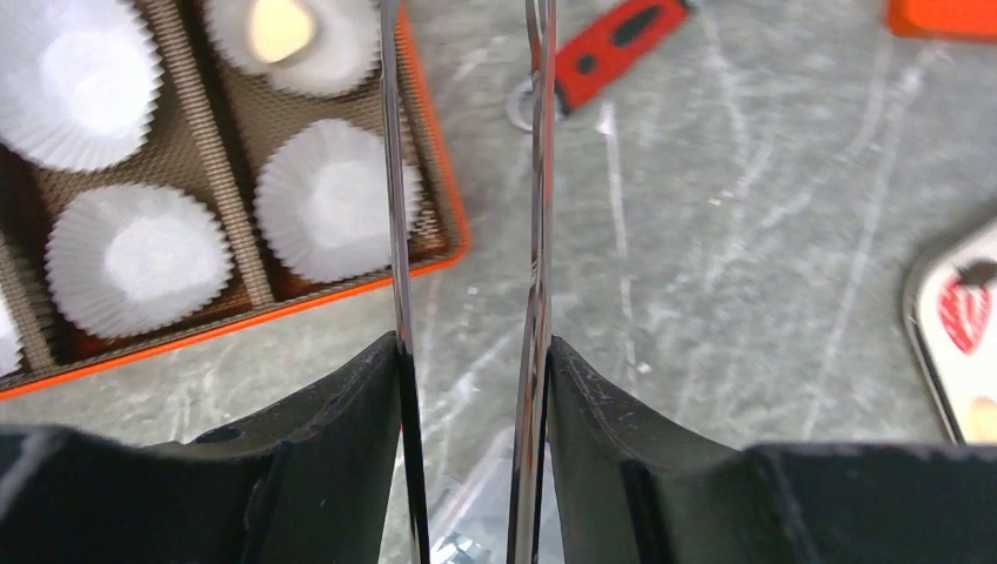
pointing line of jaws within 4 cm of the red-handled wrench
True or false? false
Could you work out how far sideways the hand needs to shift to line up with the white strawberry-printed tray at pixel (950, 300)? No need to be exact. right: 34 cm
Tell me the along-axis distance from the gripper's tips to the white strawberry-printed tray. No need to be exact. 15 cm
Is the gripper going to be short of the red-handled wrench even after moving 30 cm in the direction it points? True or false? false
